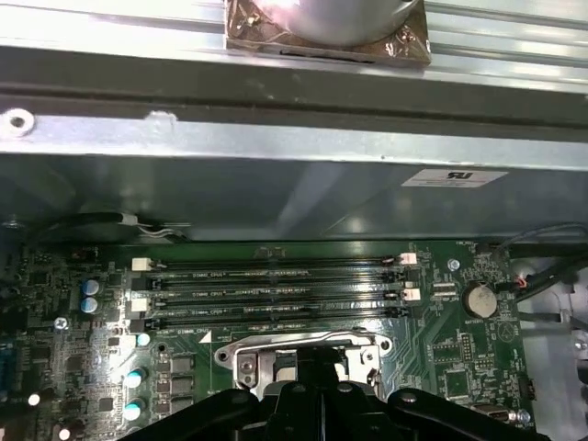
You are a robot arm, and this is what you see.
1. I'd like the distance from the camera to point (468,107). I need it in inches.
About 3.0 inches.
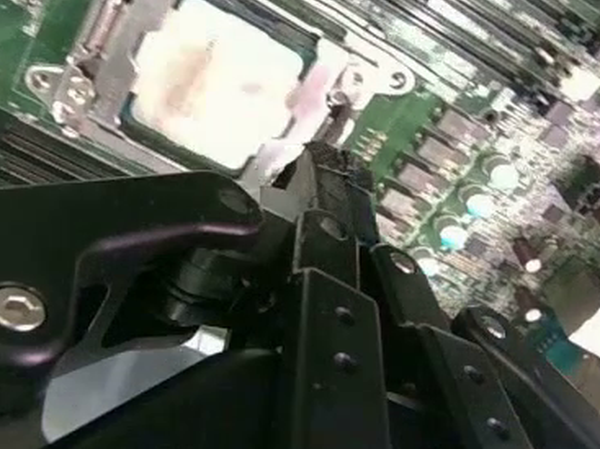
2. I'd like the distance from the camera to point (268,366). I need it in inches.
About 3.4 inches.
